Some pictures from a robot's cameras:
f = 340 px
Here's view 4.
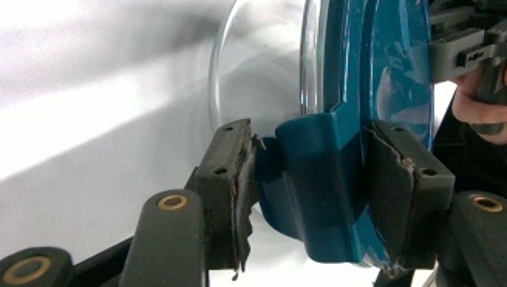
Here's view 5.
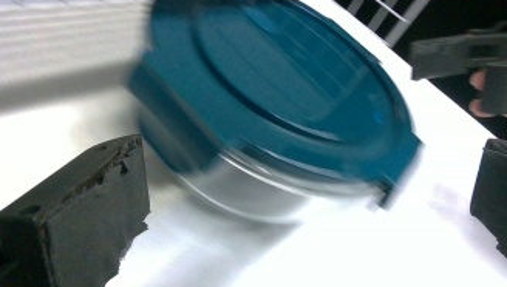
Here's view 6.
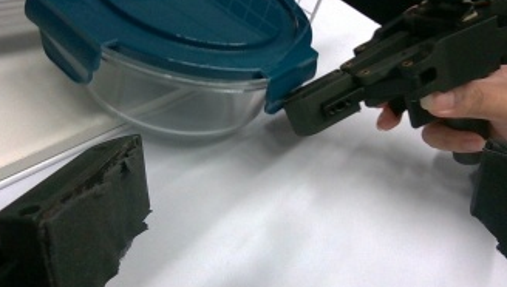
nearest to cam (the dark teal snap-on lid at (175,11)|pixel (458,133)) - The dark teal snap-on lid at (175,11)
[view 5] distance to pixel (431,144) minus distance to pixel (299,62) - 6.4 inches
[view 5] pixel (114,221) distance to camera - 3.1 inches
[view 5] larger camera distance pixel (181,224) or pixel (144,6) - Pixel (144,6)
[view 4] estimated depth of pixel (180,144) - 6.3 inches
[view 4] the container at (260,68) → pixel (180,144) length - 2.7 inches
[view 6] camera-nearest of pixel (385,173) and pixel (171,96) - Pixel (171,96)
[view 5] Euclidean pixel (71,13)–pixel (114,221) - 8.0 inches
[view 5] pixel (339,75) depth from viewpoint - 7.5 inches
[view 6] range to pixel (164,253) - 6.9 inches
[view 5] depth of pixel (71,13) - 9.0 inches
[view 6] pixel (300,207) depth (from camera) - 8.6 inches
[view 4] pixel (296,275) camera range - 7.1 inches
